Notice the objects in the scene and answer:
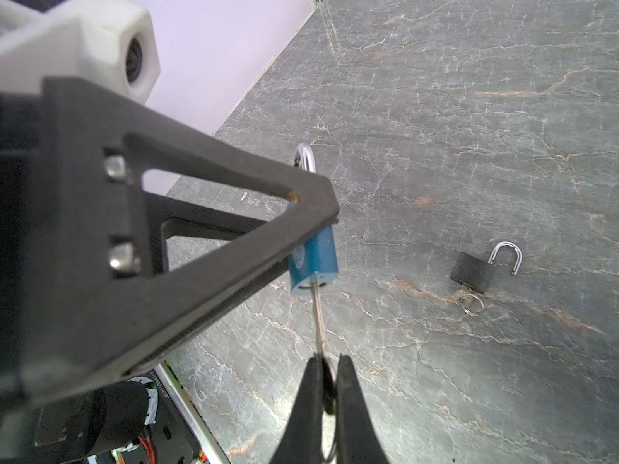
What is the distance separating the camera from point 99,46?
102 millimetres

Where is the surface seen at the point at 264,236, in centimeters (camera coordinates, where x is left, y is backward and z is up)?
(1.3, -8.0, -0.1)

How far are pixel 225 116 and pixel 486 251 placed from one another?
520 millimetres

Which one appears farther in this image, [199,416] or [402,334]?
[199,416]

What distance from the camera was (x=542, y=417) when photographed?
20.3 centimetres

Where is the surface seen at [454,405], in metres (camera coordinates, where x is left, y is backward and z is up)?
(-0.130, -0.229, -0.144)

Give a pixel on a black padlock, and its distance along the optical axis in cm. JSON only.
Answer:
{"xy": [472, 271], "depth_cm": 24.9}

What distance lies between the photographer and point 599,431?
18.8 cm

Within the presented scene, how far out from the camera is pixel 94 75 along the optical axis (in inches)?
4.18

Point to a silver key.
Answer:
[319,317]

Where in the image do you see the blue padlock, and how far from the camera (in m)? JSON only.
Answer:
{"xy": [313, 265], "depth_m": 0.096}

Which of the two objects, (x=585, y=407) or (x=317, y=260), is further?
(x=585, y=407)

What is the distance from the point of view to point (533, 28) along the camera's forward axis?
339 millimetres

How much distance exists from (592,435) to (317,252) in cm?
27.0

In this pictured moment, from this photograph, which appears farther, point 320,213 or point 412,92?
point 412,92

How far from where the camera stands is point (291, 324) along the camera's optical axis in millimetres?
316

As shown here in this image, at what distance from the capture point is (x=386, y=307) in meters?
0.281

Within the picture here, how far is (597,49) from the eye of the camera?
0.293 m

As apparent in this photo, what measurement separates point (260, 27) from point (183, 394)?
24.66 inches

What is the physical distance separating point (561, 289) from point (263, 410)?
12.49 inches
